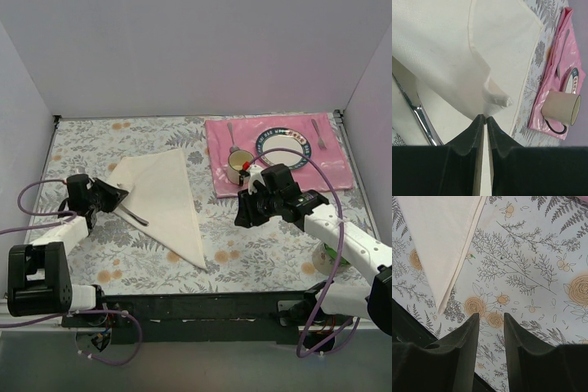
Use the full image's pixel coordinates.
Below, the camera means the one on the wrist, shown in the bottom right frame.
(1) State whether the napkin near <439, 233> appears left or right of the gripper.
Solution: Left
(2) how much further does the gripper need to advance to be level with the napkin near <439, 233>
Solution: About 17.8 centimetres
